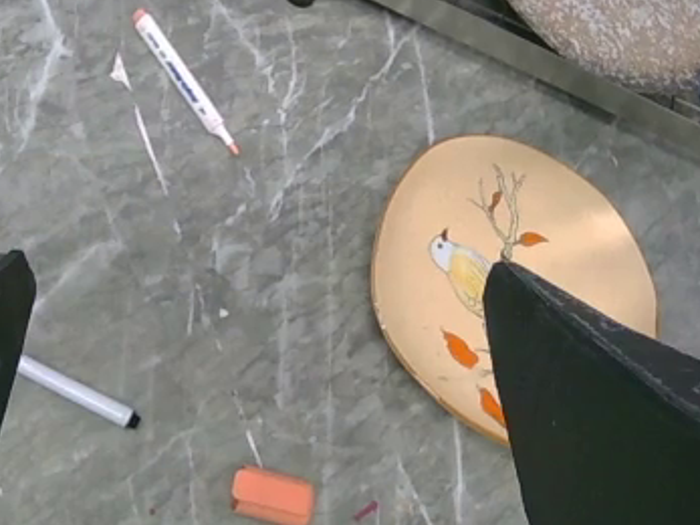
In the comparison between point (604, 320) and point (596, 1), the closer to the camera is point (604, 320).
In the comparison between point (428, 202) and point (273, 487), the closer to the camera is point (273, 487).
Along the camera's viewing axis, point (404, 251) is 48.5 cm out.
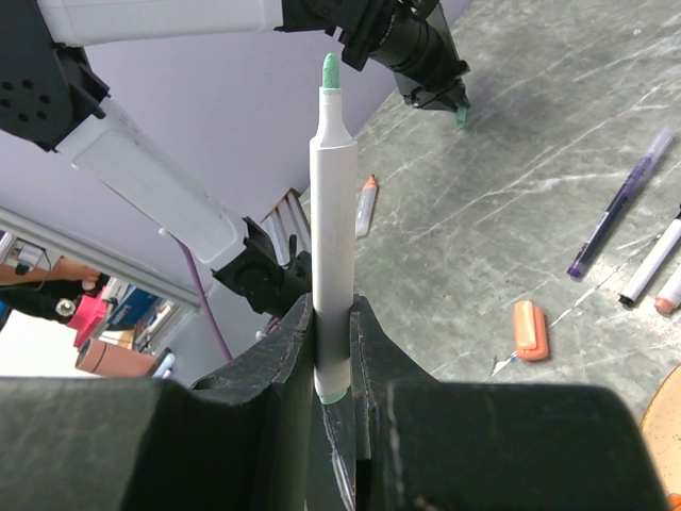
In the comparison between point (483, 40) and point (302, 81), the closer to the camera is point (483, 40).
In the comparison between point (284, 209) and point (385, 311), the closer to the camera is point (385, 311).
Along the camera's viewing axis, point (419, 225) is 50.4 cm out.
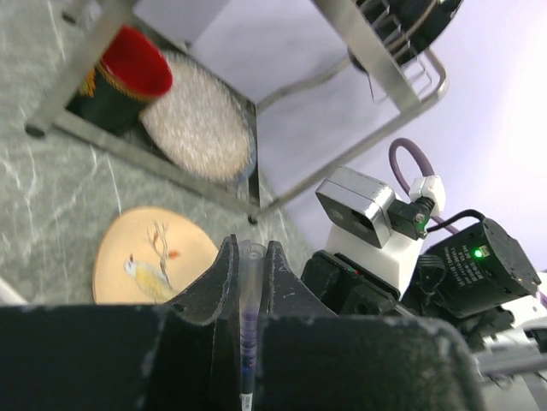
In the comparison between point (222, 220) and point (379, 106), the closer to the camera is point (222, 220).
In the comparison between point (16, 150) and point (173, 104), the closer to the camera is point (16, 150).
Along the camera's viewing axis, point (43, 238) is 36.0 cm out.
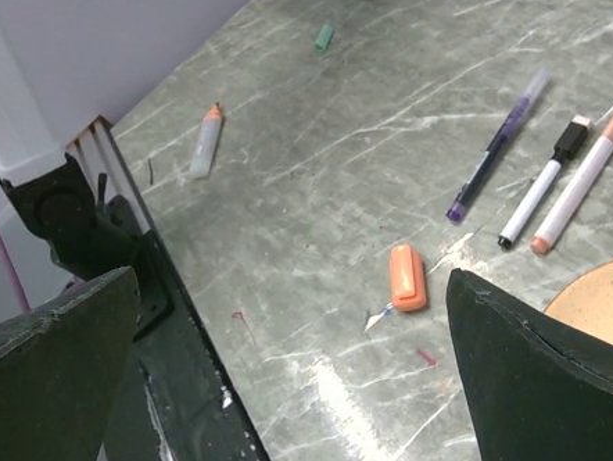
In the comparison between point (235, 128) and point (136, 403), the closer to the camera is point (136, 403).
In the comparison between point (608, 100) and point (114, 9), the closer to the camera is point (608, 100).
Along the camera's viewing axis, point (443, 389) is 34.9 cm out.
